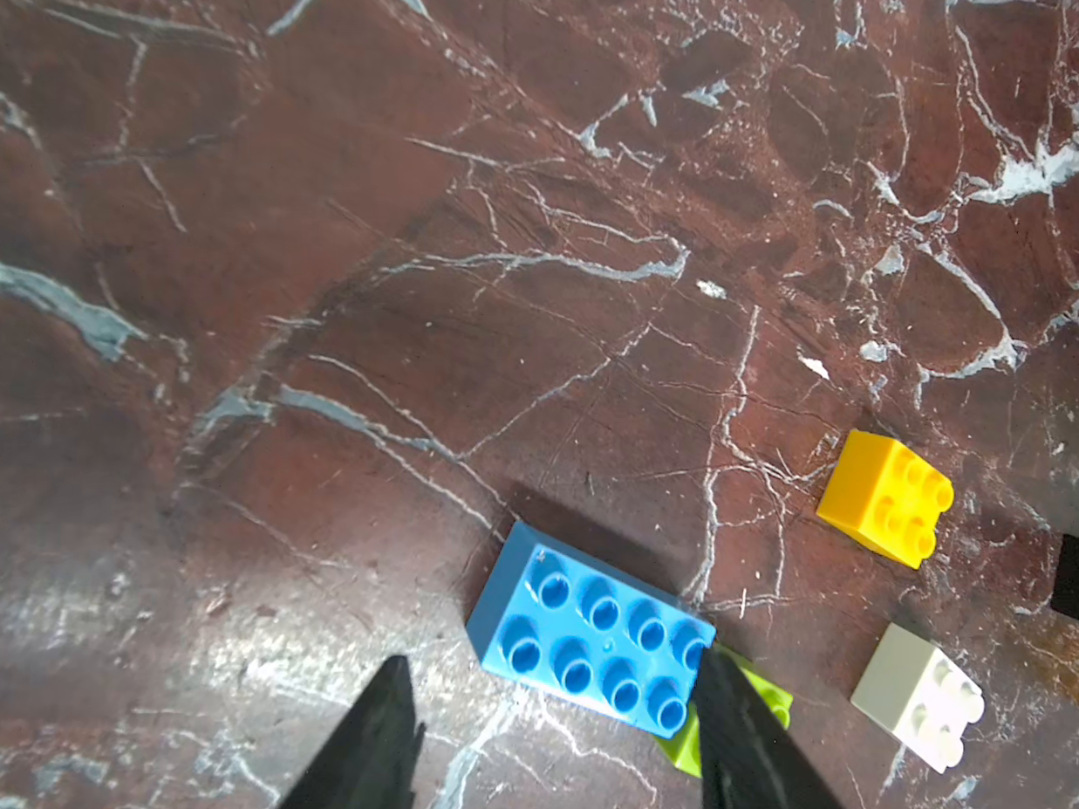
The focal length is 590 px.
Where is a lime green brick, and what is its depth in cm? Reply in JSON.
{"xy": [681, 746], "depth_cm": 16.8}
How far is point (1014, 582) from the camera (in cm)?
24.8
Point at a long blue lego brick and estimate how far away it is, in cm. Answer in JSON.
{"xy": [570, 626], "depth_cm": 15.3}
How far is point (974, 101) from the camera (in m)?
0.227
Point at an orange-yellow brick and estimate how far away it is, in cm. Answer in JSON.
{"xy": [884, 503], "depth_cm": 19.1}
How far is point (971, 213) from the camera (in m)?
0.229
